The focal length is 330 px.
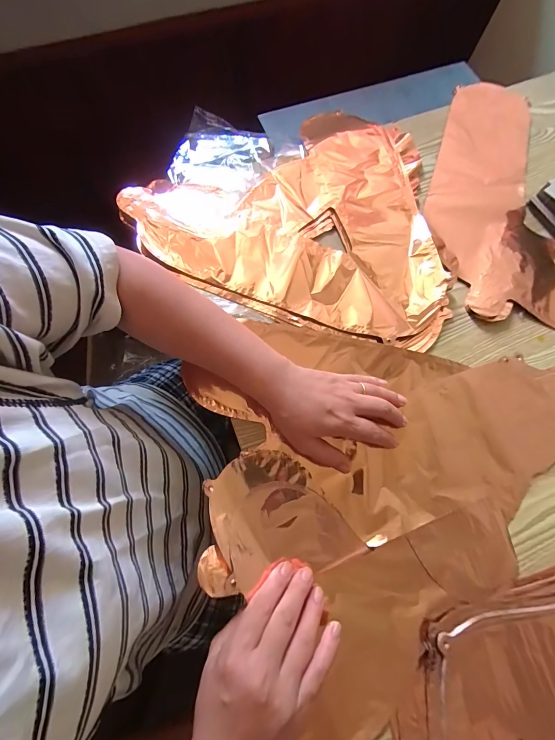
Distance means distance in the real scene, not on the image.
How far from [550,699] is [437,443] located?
218 mm

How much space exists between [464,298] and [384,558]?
318 millimetres

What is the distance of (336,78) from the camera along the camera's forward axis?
80.5 centimetres

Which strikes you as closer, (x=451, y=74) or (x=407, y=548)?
(x=407, y=548)

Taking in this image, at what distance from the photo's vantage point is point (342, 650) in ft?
1.09

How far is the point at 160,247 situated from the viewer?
0.40 m

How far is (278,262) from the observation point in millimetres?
419

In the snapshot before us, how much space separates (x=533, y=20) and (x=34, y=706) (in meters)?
1.33

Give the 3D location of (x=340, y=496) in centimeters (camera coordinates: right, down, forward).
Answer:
(6.3, 12.6, 36.2)

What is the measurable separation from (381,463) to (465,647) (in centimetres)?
16.4

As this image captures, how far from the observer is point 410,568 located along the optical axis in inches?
13.89

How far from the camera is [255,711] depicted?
0.870ft

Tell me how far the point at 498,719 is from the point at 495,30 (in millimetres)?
1242

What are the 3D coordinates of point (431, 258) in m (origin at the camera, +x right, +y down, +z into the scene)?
(0.195, -0.148, 0.424)

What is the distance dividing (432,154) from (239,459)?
1.726 feet

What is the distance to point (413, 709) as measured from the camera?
12.76 inches

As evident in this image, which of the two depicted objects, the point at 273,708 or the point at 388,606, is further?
the point at 388,606

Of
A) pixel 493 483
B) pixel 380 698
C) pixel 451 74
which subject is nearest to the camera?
pixel 380 698

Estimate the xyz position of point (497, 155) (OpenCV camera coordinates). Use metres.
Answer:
(0.337, -0.335, 0.499)

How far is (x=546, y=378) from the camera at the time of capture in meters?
0.41

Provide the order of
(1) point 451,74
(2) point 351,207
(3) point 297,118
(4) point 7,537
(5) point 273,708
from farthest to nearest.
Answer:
(1) point 451,74 > (3) point 297,118 > (2) point 351,207 > (5) point 273,708 > (4) point 7,537

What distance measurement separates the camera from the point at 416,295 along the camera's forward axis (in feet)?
1.37
